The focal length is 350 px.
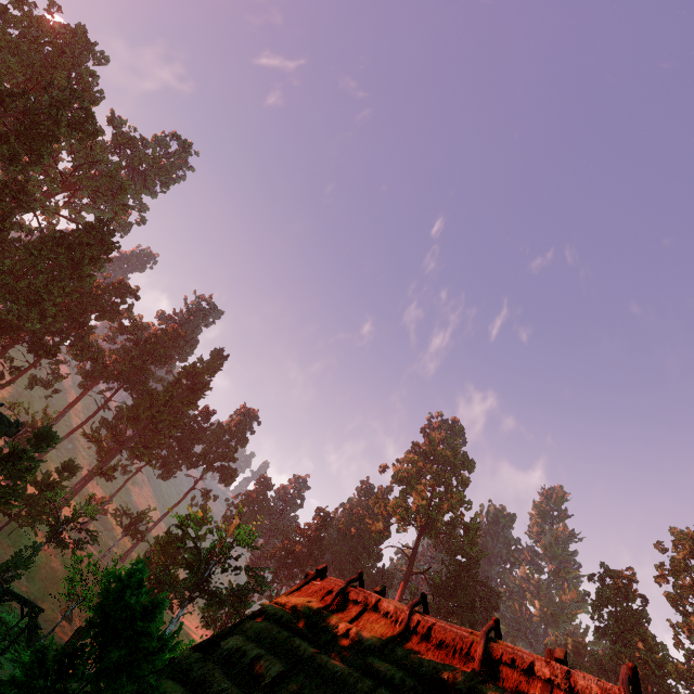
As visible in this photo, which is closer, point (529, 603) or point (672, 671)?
point (672, 671)

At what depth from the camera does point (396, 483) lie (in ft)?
206

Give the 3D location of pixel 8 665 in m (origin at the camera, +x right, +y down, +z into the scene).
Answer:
(-16.56, 15.55, 16.95)

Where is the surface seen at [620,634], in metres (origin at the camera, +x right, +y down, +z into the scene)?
(35.24, 37.05, 44.66)

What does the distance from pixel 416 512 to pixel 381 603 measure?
2178 inches

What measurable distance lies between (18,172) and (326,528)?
64.1m

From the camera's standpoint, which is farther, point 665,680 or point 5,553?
point 665,680

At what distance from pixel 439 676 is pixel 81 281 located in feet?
169

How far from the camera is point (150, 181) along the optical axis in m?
64.9

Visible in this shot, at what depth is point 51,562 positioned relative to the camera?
36375mm

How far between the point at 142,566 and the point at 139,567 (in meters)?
0.17

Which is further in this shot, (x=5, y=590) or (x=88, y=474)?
(x=88, y=474)

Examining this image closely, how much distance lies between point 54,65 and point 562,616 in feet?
425

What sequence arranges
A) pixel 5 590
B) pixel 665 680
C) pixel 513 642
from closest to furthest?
pixel 5 590, pixel 665 680, pixel 513 642

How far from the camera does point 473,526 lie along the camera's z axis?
5478 cm

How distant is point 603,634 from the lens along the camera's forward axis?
48250 millimetres

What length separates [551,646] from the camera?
6488 centimetres

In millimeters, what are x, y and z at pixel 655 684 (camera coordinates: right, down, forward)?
(37785, 41371, 42500)

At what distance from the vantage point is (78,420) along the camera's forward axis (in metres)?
79.4

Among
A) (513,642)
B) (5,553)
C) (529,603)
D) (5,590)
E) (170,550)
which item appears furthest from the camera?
(529,603)

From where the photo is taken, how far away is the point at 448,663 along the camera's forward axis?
677 centimetres

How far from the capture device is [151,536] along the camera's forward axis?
69188 mm

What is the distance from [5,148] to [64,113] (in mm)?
9024
